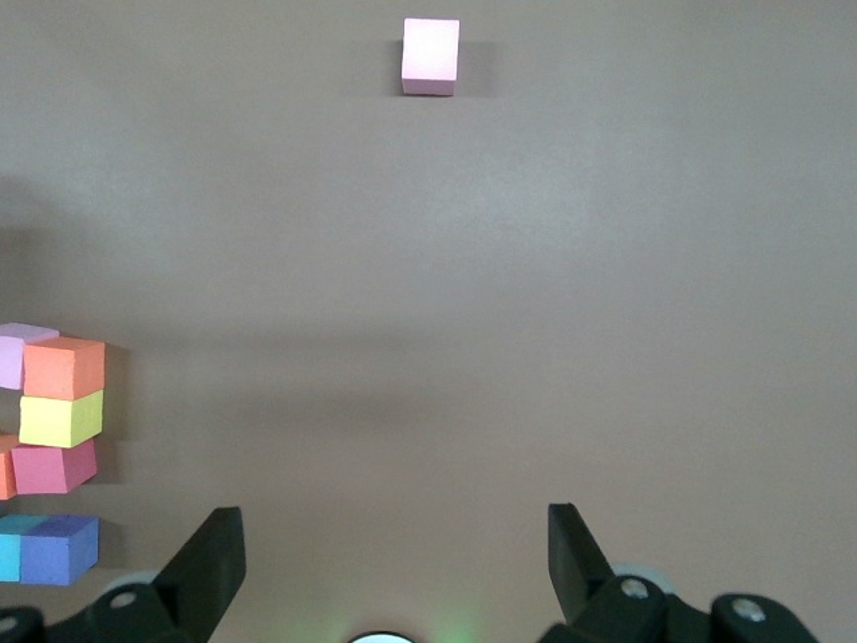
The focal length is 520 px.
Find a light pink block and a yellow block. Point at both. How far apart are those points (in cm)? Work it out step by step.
Light pink block: at (430, 52), depth ≈ 54.9 cm
Yellow block: at (51, 422), depth ≈ 61.3 cm
Difference in the image plane ≈ 60.9 cm
Depth difference = 61.3 - 54.9 = 6.4 cm
Straight-line distance = sqrt(difference in the image plane^2 + depth difference^2) = sqrt(60.9^2 + 6.4^2) = 61.2 cm
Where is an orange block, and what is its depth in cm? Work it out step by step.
Pixel: (63, 367)
Opposite edges: (64, 338), (64, 399)
Span in the image = 399 - 338 = 61 px
Real span ≈ 7.6 cm
Depth = focal length * real span / span in the image = 520 * 7.6 / 61 = 64.8 cm
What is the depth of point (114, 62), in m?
0.61
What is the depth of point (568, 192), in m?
0.63
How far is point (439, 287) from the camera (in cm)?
64.9
